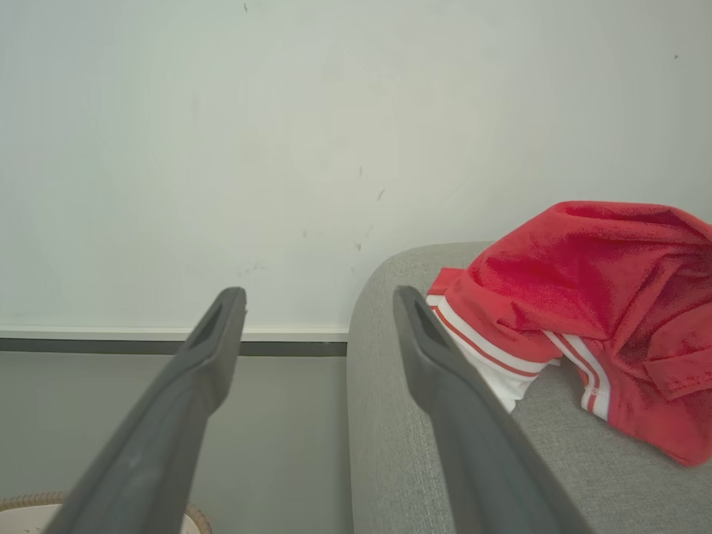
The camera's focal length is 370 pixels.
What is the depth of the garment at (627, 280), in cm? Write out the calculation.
Physical size ≈ 13.2 cm
Edge pixels: (588, 409), (651, 205)
Size in the image = sqrt((651 - 588)^2 + (409 - 205)^2) = 214 px
Depth = focal length * physical size / size in the image = 370 * 13.2 / 214 = 22.8 cm
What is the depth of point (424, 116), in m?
0.504
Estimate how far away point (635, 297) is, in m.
0.217
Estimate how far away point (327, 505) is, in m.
0.535
